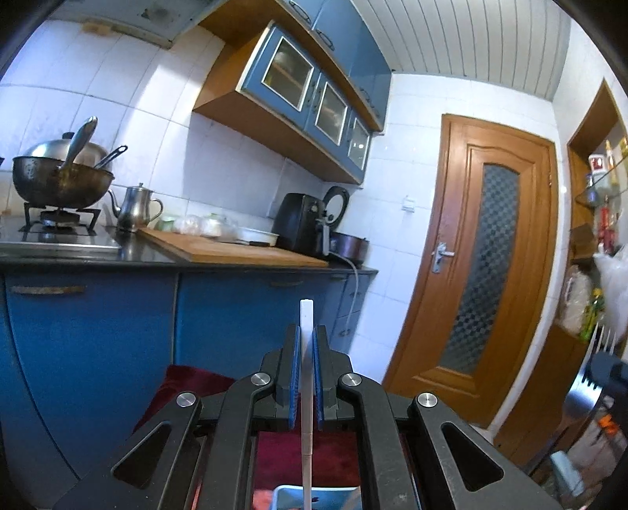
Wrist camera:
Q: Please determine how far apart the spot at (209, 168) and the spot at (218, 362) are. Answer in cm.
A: The Euclidean distance from the spot at (209, 168) to the spot at (218, 362) measures 79.6cm.
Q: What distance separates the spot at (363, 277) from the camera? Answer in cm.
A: In camera coordinates, the spot at (363, 277) has a depth of 137.8cm.
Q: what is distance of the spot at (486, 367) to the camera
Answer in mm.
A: The camera is separated from the spot at (486, 367) by 1073mm.
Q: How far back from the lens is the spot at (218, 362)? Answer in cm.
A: From the lens, the spot at (218, 362) is about 59.4cm away.
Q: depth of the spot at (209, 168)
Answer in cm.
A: In this image, the depth of the spot at (209, 168) is roughly 93.3cm.
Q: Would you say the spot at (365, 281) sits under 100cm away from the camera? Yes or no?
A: no
